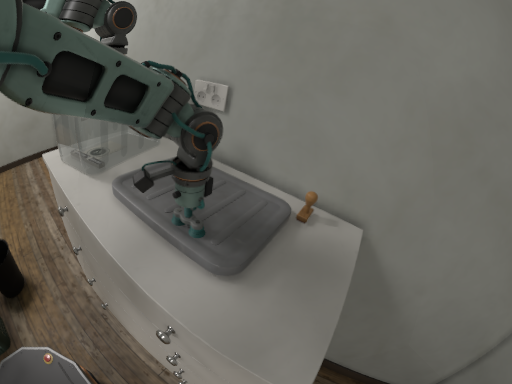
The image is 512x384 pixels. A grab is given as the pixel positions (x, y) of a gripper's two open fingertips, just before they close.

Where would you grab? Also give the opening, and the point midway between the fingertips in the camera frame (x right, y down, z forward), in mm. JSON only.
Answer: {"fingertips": [[300, 198], [318, 207]], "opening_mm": 50, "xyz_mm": [135, 27, 556]}

